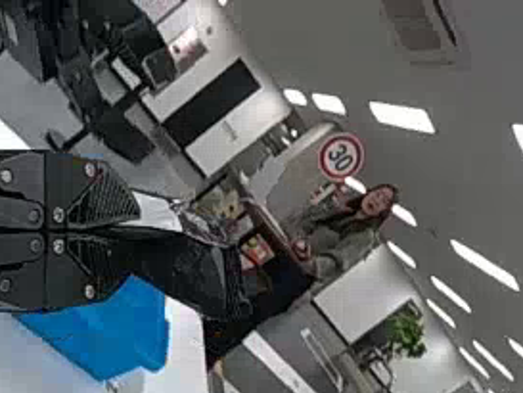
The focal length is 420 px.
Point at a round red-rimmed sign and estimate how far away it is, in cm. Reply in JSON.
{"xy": [341, 156], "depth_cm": 409.4}
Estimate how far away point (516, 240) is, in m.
4.016
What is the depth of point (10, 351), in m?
0.410
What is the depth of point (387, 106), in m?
4.469
